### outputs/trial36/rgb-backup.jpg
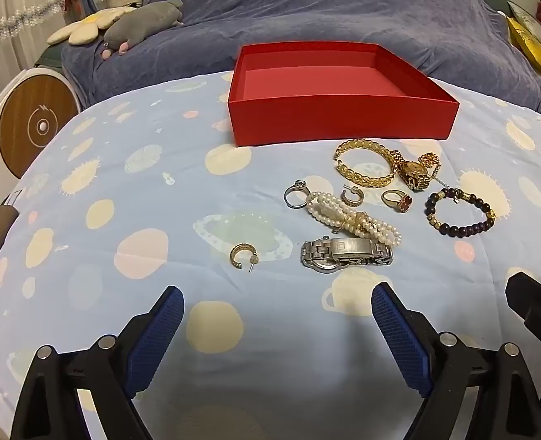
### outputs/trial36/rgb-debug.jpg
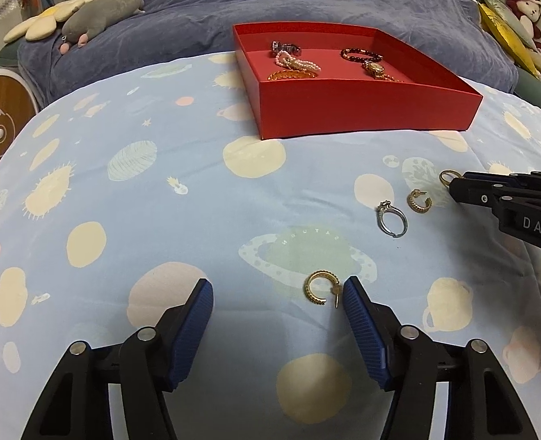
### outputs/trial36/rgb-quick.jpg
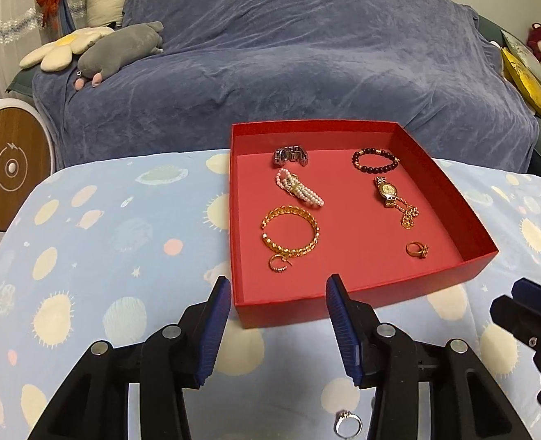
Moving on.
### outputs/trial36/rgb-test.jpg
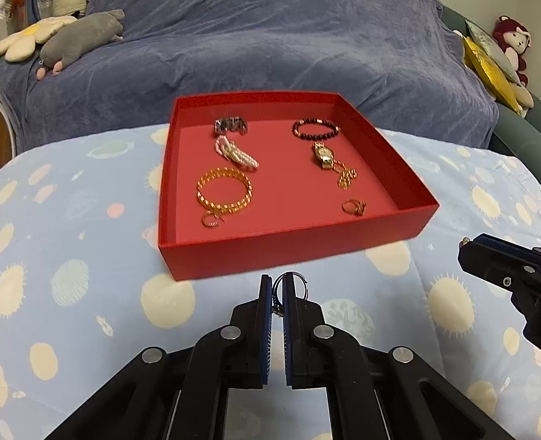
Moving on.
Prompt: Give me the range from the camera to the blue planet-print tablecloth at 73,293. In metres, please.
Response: 0.166 m

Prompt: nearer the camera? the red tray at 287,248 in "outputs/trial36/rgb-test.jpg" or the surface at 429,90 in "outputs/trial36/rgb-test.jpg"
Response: the red tray at 287,248 in "outputs/trial36/rgb-test.jpg"

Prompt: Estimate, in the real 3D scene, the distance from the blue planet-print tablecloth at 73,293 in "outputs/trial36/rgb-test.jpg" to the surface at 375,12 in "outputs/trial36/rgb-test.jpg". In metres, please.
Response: 1.489 m

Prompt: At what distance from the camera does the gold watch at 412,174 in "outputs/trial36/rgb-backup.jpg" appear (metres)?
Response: 0.185 m

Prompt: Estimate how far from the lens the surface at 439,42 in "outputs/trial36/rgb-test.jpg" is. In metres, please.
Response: 0.912 m

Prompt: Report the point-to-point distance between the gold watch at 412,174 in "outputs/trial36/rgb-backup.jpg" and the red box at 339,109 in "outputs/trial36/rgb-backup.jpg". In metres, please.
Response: 0.086 m

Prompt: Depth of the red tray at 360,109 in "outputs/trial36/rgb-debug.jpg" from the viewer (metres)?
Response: 0.179 m

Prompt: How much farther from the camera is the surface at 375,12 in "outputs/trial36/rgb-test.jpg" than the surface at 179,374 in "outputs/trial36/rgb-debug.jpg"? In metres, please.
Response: 0.811 m

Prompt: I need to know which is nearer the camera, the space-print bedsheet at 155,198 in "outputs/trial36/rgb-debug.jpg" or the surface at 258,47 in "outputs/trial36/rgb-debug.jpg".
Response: the space-print bedsheet at 155,198 in "outputs/trial36/rgb-debug.jpg"

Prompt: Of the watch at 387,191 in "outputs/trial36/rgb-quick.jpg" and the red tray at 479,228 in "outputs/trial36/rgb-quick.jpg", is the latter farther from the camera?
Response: no

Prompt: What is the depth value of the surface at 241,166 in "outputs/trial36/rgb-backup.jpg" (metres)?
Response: 0.223 m

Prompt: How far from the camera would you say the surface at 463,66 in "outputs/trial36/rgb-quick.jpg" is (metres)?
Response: 0.780 m

